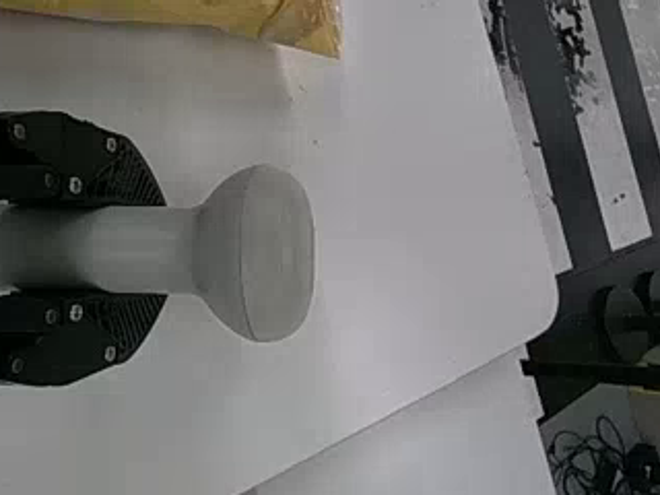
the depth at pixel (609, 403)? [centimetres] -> 178.2 centimetres or so.
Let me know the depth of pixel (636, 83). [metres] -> About 2.375 metres.
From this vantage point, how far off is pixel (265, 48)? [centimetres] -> I'd say 27.7 centimetres.
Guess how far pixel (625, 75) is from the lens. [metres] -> Roughly 2.323 metres from the viewpoint.
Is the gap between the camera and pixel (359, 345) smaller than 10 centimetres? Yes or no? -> No.
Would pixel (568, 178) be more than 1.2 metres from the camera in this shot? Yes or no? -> Yes.
